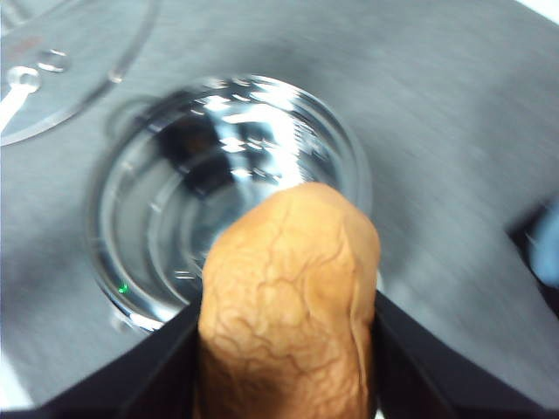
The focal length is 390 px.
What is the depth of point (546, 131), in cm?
47.6
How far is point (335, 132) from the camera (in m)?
0.34
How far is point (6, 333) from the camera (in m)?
0.43
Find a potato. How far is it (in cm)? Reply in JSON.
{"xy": [288, 305], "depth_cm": 9.0}
